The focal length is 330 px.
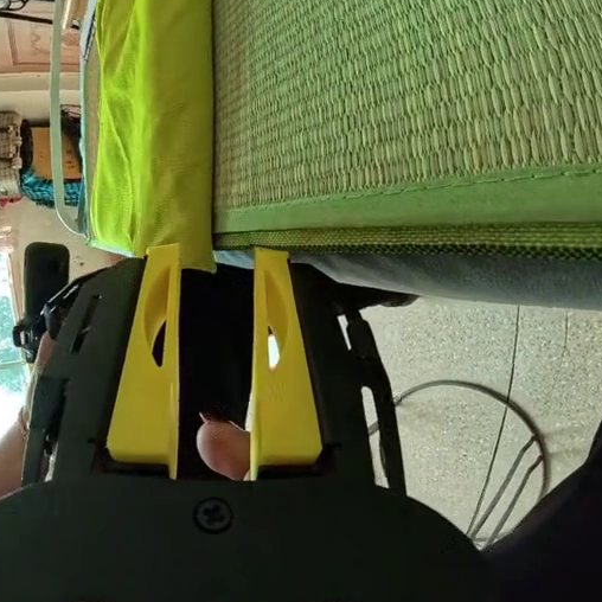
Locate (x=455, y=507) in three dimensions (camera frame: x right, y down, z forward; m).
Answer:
(0.407, 0.502, 0.712)

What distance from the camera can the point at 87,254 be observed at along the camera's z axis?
2476 millimetres

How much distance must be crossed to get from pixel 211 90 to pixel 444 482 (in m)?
0.903

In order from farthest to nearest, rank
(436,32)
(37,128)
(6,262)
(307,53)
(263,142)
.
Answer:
(6,262), (37,128), (263,142), (307,53), (436,32)

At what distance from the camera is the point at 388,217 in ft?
0.388

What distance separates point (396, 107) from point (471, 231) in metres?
0.051

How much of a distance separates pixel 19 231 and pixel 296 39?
2971 millimetres

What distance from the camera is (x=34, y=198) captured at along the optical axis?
6.215ft

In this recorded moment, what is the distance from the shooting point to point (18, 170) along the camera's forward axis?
56.86 inches

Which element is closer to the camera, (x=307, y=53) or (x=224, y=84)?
(x=307, y=53)

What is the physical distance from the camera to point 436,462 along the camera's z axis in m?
0.752

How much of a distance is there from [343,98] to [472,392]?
0.702 metres

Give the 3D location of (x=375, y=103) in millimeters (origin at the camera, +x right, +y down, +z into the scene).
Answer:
(32, -73, 113)

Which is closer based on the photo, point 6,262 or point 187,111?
point 187,111

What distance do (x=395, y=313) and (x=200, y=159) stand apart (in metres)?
0.663

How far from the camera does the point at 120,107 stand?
25.0 cm

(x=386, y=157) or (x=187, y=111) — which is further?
(x=187, y=111)

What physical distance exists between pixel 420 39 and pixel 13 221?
3033 mm

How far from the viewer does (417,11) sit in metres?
0.089

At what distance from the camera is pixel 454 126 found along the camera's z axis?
9.2 centimetres

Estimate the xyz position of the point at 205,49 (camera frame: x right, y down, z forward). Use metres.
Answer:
(-0.060, -0.186, 0.193)

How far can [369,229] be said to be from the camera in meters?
0.126

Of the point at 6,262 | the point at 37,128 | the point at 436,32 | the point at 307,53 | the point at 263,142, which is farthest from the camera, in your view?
the point at 6,262
